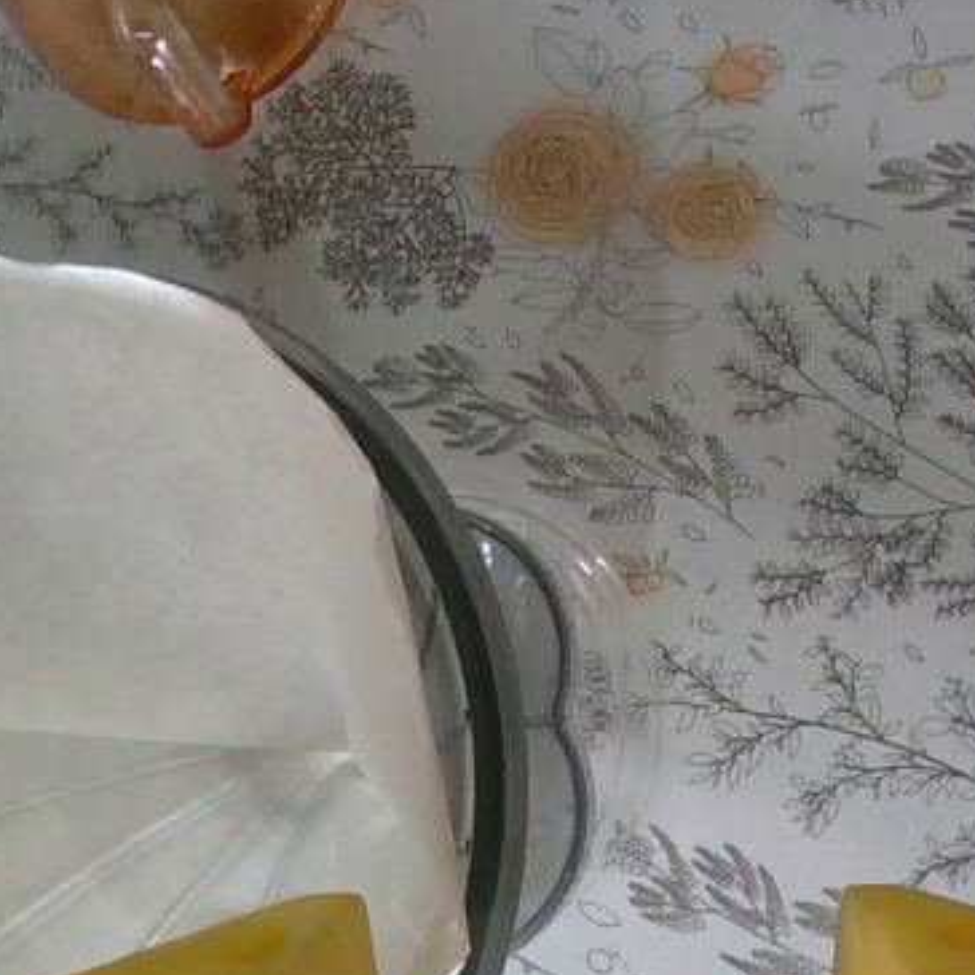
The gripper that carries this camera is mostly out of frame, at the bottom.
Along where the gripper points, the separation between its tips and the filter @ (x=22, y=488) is 0.041m.
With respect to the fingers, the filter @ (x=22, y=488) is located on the left.
